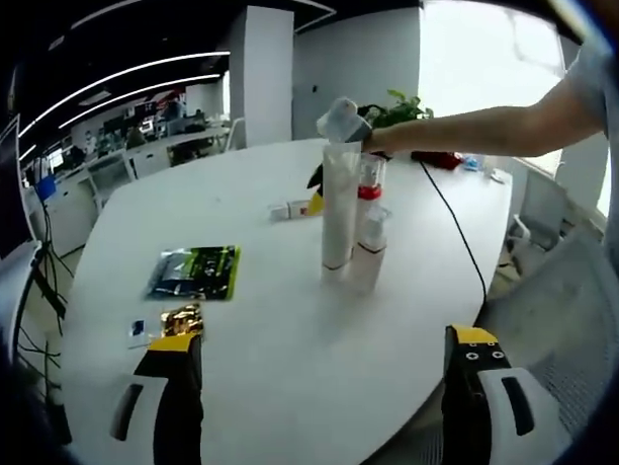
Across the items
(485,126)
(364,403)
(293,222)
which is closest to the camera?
(364,403)

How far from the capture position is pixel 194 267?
31.1 centimetres

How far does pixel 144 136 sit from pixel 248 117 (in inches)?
92.02

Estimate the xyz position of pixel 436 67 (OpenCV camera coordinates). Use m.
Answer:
(1.401, -1.853, 1.532)

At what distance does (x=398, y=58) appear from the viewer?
1806mm

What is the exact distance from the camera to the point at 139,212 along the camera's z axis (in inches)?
19.29

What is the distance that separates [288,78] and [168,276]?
313.8 cm

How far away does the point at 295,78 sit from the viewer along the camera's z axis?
311.9 centimetres

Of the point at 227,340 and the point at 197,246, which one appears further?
the point at 197,246

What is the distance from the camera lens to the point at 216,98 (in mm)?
4282

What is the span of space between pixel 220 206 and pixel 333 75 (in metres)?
3.175

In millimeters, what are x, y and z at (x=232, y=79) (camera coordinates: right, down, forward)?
(-1141, -2201, 2370)

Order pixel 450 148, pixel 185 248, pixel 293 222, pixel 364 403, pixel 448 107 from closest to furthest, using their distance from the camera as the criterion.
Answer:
pixel 364 403 → pixel 450 148 → pixel 185 248 → pixel 293 222 → pixel 448 107

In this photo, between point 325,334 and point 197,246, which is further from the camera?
point 197,246

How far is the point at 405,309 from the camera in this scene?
0.253m

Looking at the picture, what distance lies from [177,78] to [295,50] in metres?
2.997

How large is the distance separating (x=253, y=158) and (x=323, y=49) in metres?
3.070

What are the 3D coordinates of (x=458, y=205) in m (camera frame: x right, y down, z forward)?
(0.454, -0.083, 0.534)

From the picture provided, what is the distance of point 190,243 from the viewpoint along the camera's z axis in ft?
1.215

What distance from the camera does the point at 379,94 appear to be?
224.7 centimetres

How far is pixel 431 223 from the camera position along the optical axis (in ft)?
1.438

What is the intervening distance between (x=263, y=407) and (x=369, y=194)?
26.6 cm
